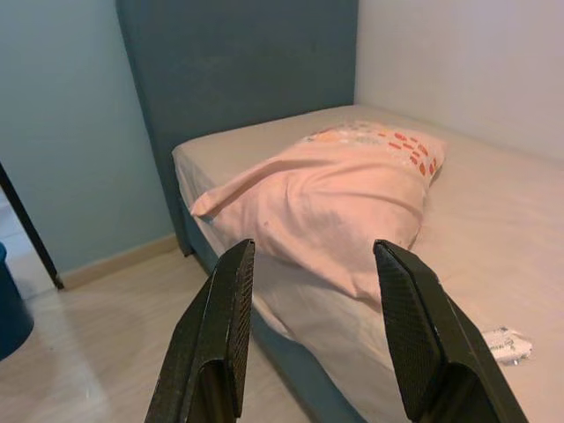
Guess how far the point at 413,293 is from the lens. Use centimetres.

8 cm

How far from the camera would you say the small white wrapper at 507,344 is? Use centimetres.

46 cm

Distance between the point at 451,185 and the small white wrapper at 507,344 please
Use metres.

0.48 m

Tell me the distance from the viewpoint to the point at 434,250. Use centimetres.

66 cm

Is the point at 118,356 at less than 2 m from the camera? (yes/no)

Yes

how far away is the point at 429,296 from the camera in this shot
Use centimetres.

8 cm

